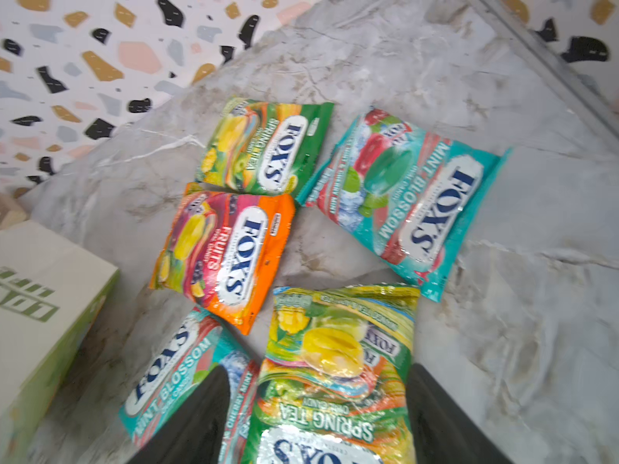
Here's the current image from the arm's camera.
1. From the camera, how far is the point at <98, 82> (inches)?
approximately 18 inches
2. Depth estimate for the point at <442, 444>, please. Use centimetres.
approximately 7 centimetres
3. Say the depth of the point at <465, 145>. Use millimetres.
approximately 230 millimetres
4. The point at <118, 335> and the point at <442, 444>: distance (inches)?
approximately 15 inches
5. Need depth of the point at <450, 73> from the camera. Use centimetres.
approximately 28 centimetres
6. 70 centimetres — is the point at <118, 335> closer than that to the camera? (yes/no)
yes
